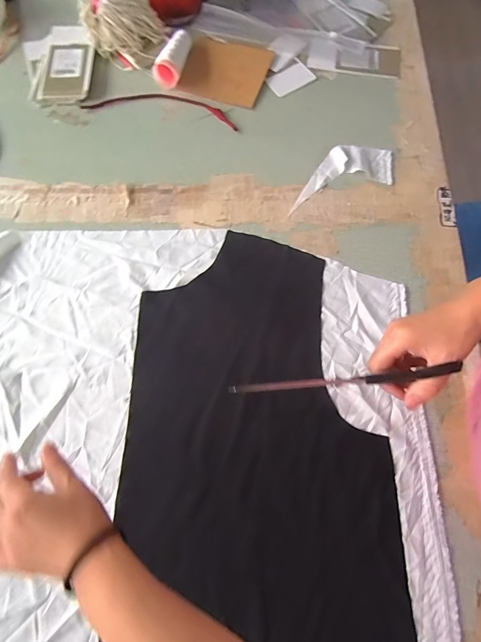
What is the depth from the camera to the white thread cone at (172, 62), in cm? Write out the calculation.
Edge pixels: (184, 29), (162, 87)
True span parallel to the image plane ≈ 11.1 cm
Span in the image = √((184 − 162)² + (87 − 29)²) = 62 px
Focal length ≈ 340 px
Distance = focal length × true span / span in the image = 340 × 11.1 / 62 = 60.9 cm
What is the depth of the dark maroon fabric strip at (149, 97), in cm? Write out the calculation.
Edge pixels: (79, 105), (239, 129)
True span parallel to the image plane ≈ 28.1 cm
Span in the image = √((239 − 79)² + (129 − 105)²) = 162 px
Distance = focal length × true span / span in the image = 340 × 28.1 / 162 = 59.0 cm
